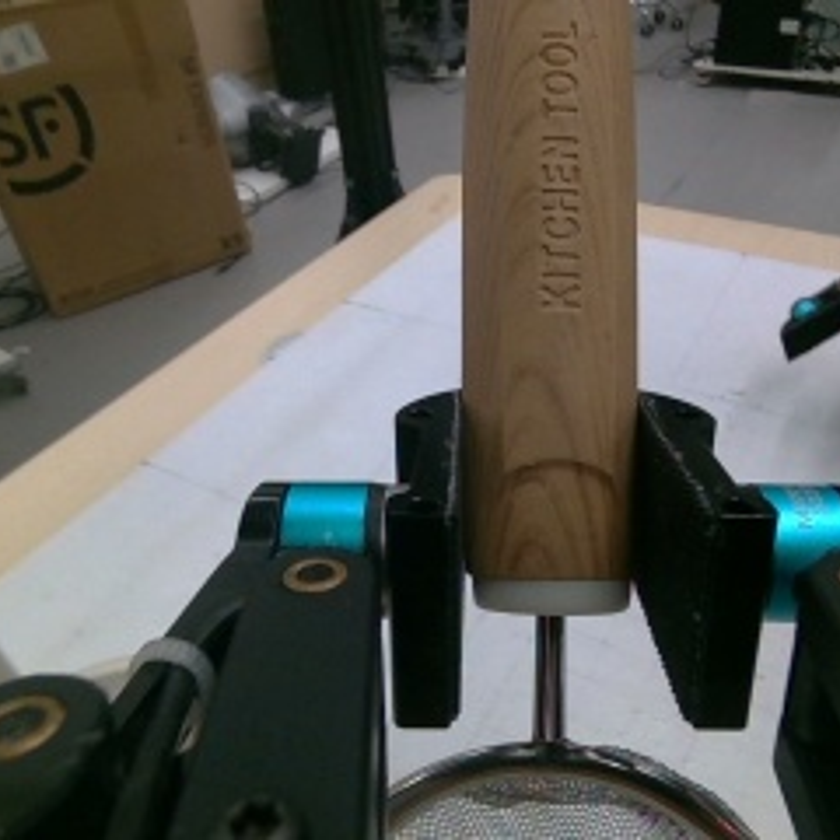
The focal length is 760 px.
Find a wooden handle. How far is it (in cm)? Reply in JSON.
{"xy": [547, 173], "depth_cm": 10.0}
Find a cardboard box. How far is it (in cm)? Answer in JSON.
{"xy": [71, 75], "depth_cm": 161.8}
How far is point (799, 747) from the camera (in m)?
0.075
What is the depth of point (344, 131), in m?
1.473
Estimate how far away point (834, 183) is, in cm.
232.4
